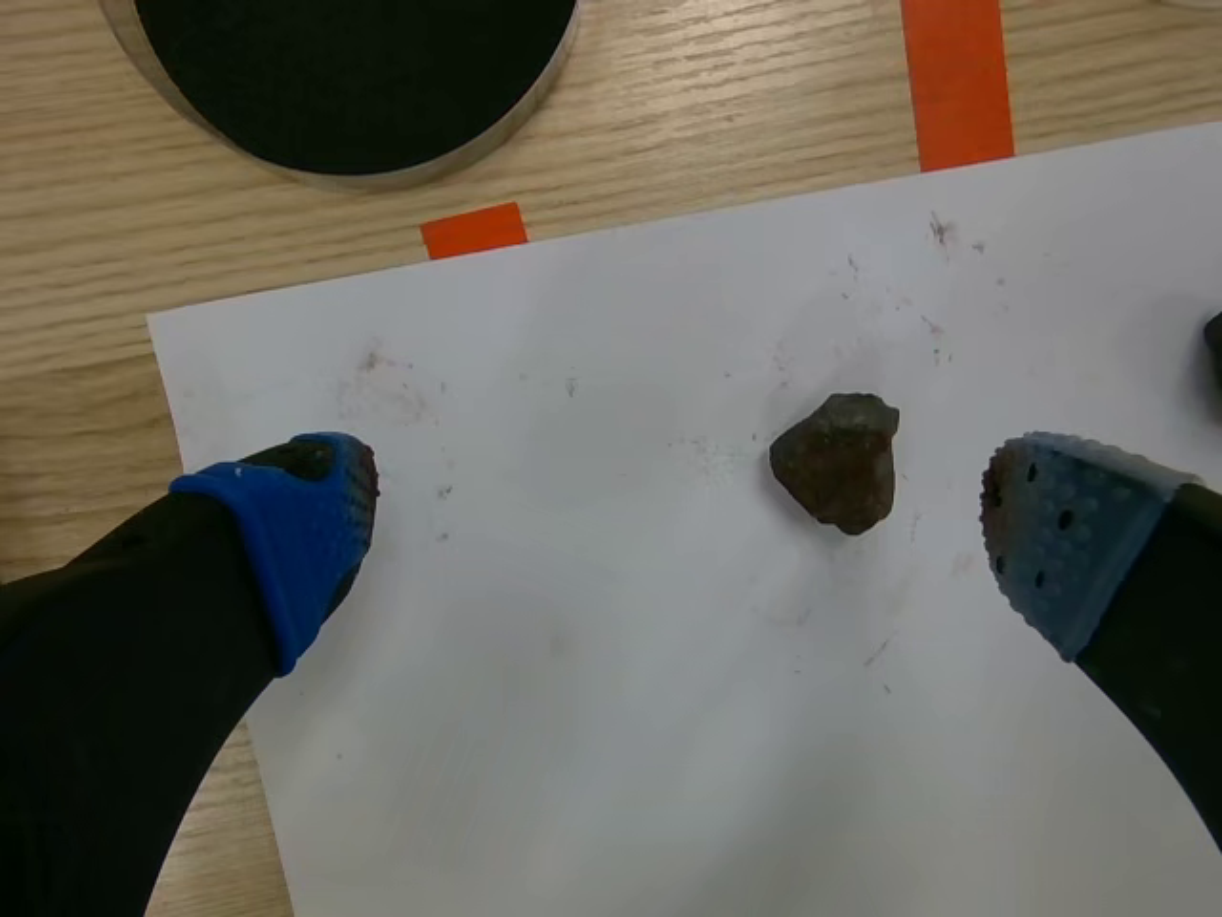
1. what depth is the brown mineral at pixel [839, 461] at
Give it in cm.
Around 14.3cm.
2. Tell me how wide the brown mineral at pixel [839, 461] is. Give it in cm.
I'd say 2.4cm.
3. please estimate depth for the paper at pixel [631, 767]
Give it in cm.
16.6cm, roughly.
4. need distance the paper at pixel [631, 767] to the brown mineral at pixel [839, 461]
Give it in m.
That's roughly 0.081m.
